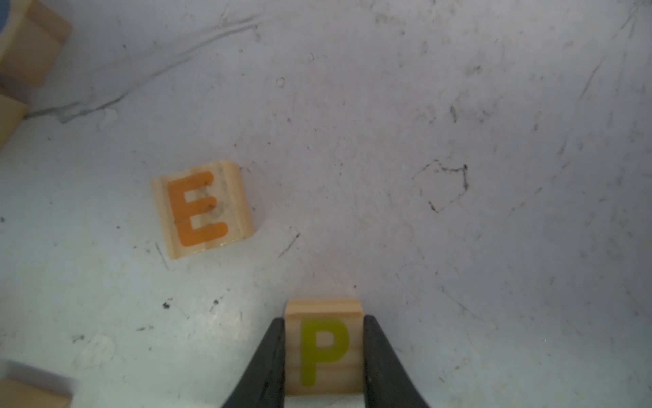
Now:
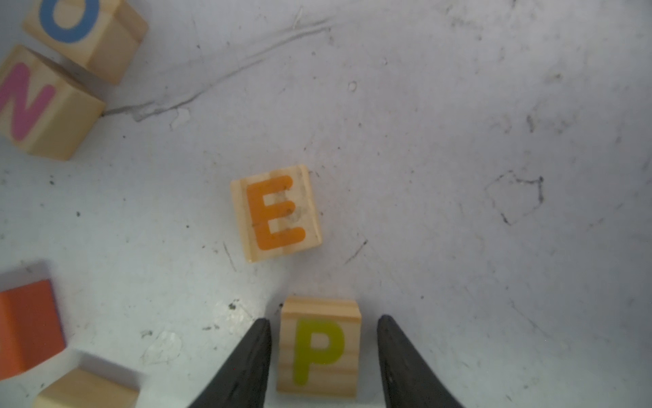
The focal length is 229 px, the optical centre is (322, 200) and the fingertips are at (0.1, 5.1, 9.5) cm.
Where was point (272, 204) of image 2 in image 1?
[194, 200]
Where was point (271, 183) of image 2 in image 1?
[191, 179]
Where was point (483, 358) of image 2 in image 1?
[416, 342]
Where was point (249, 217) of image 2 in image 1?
[170, 214]
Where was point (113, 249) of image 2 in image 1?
[40, 254]
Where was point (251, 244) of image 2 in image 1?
[174, 241]
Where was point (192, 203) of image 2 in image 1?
[121, 203]
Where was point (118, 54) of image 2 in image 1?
[37, 55]
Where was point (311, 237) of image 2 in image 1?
[234, 231]
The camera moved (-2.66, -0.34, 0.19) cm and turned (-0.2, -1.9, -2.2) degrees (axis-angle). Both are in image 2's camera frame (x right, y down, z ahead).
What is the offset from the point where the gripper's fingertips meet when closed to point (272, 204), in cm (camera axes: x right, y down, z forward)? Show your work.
In image 1: (194, 200)
Lens distortion: small
Corrected for the turn = (194, 200) rotated by (0.2, 1.9, 2.2) degrees = (204, 195)
Disparity in x = 204 - 272 = -68 px
Pixels from centre = 204 - 322 = -118 px
Depth = (focal length · move right - pixels from centre · move ahead) / disparity = (229 · (-2.66) - (-118) · 0.19) / (-68) = (-609.14 - (-22.42)) / (-68) = -586.72 / (-68) = 8.6 cm
Right of the camera = (x - centre x) · depth / focal length = (272 - 322) · 8.6 / 229 = -1.9 cm
Down from the camera = (y - centre y) · depth / focal length = (204 - 200) · 8.6 / 229 = 0.2 cm
Offset = (right, down, depth) - fingertips = (-1.9, 0.2, 8.6) - (0.1, 5.1, 9.5) = (-2.0, -4.9, -0.9) cm
Between the fingers? no
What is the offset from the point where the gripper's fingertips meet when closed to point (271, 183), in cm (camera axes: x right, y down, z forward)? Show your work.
In image 1: (191, 179)
Lens distortion: small
Corrected for the turn = (191, 179) rotated by (0.2, 1.9, 2.2) degrees = (202, 174)
Disparity in x = 202 - 271 = -69 px
Pixels from centre = 202 - 322 = -120 px
Depth = (focal length · move right - pixels from centre · move ahead) / disparity = (229 · (-2.66) - (-120) · 0.19) / (-69) = (-609.14 - (-22.8)) / (-69) = -586.34 / (-69) = 8.5 cm
Right of the camera = (x - centre x) · depth / focal length = (271 - 322) · 8.5 / 229 = -1.9 cm
Down from the camera = (y - centre y) · depth / focal length = (183 - 200) · 8.5 / 229 = -0.6 cm
Offset = (right, down, depth) - fingertips = (-1.9, -0.6, 8.5) - (0.1, 5.1, 9.5) = (-2.0, -5.7, -1.0) cm
Between the fingers? no
